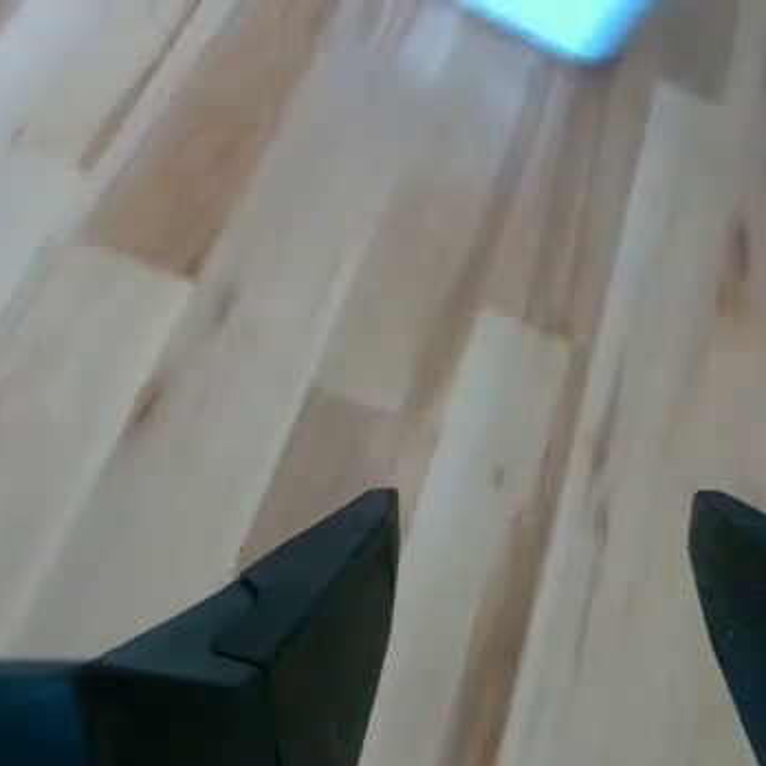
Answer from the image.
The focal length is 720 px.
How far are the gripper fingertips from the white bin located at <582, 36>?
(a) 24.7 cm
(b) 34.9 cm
(a) 24.7 cm
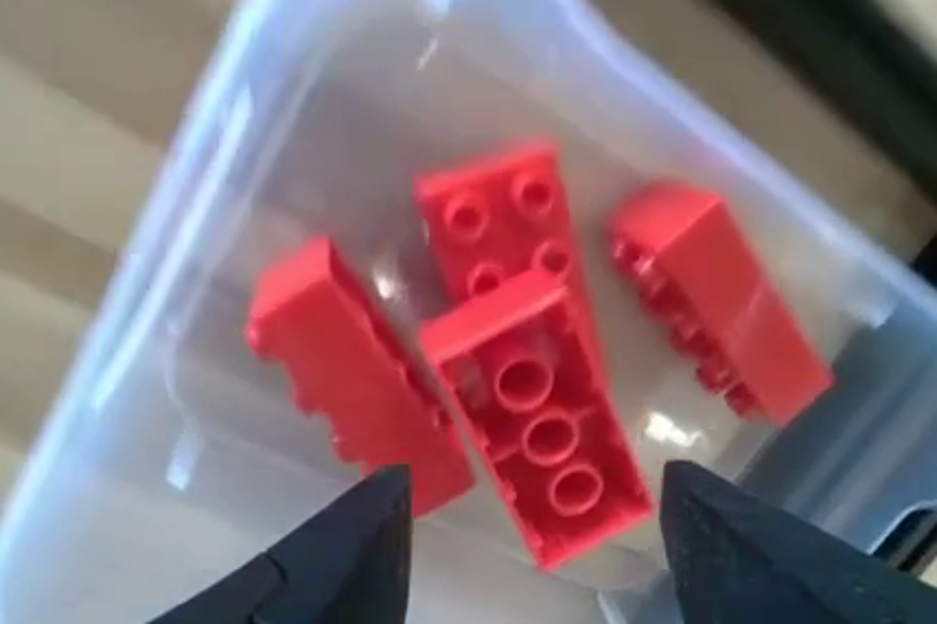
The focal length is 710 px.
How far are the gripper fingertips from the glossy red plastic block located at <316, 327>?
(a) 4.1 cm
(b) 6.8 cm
(b) 6.8 cm
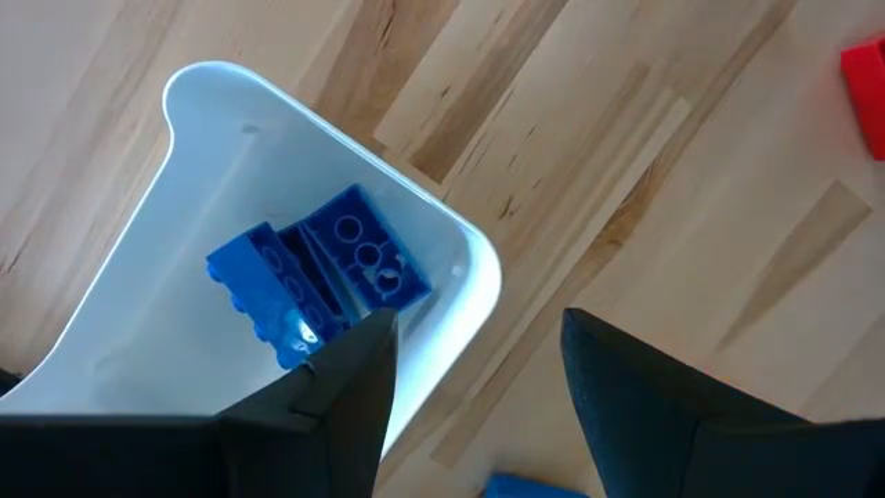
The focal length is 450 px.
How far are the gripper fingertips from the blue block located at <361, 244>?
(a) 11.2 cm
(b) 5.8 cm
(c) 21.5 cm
(a) 11.2 cm
